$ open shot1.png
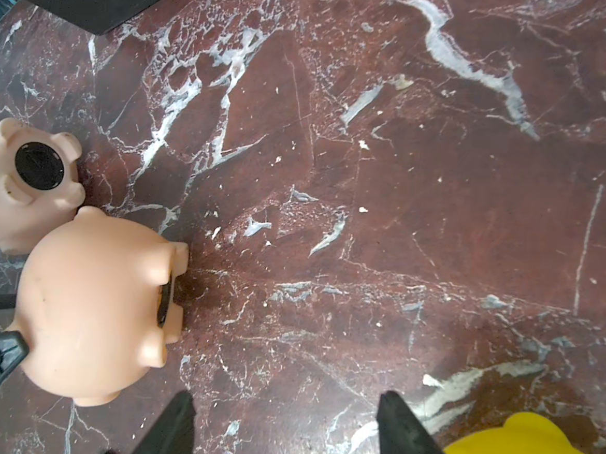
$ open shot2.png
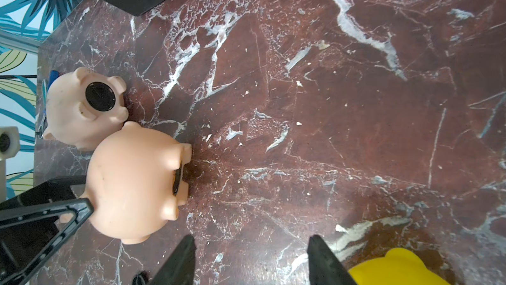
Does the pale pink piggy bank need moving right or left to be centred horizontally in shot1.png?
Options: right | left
right

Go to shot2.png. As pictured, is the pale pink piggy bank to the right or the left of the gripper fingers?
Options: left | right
left

